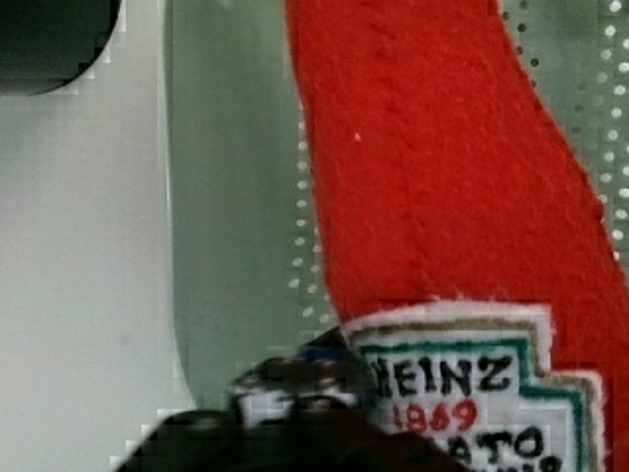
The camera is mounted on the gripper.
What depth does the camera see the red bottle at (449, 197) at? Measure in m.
Approx. 0.132 meters
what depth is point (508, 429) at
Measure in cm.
Approx. 12.7 centimeters
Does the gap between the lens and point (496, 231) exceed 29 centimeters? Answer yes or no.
No
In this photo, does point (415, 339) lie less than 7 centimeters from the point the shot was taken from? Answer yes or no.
No
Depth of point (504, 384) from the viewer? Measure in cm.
Approx. 12.8 centimeters
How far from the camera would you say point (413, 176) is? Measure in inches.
Approx. 5.2 inches
